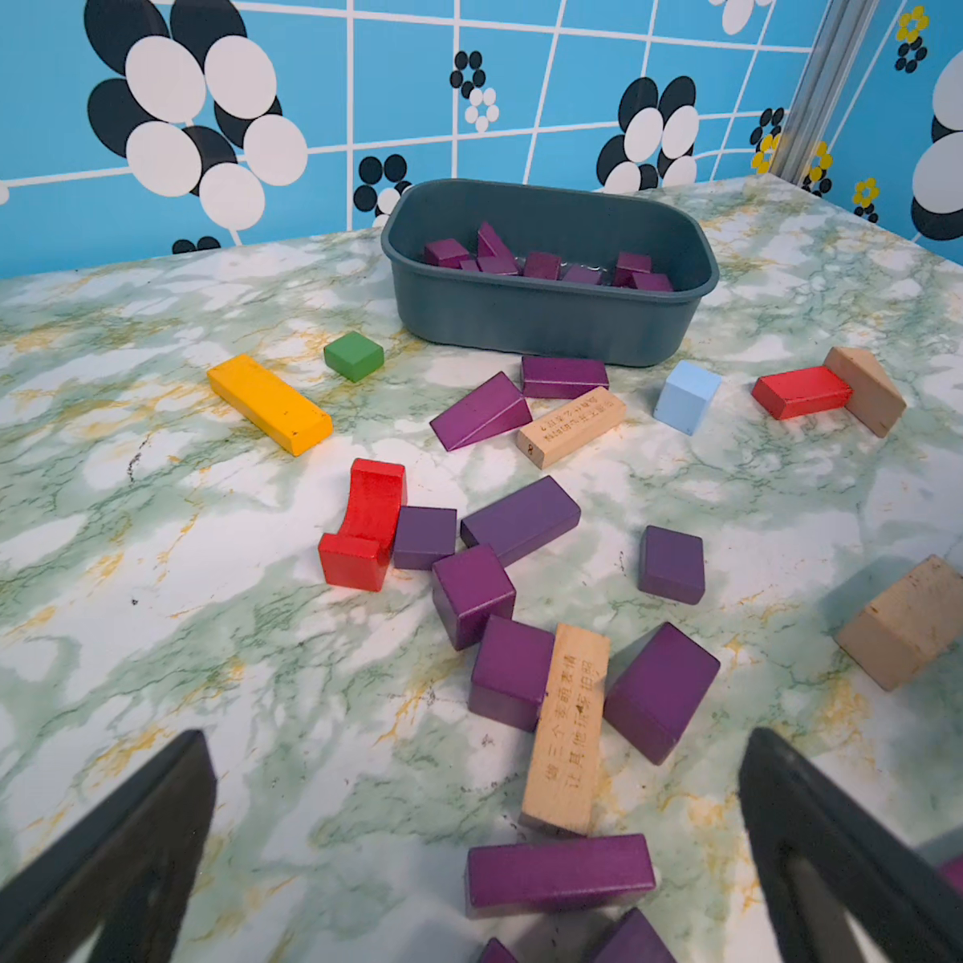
Question: Say whether the purple brick at (656, 693) is less than 70 millimeters from the pincer tips.
A: Yes B: No
Answer: B: No

